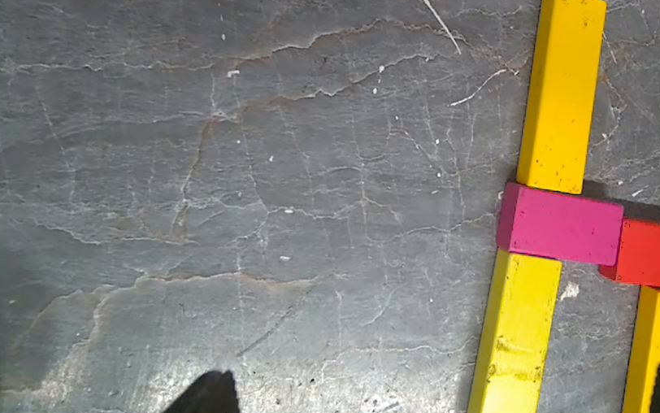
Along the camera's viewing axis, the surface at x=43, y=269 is 23.8 cm out.
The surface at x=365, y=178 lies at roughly 24.8 cm from the camera.
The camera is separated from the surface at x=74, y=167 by 23.4 cm.
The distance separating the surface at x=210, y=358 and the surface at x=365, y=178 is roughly 9.2 cm.
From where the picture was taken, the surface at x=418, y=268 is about 25.7 cm away.
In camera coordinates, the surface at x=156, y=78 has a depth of 23.2 cm.
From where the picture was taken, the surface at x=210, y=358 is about 25.1 cm away.
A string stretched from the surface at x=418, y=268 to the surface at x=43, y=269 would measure 14.6 cm.
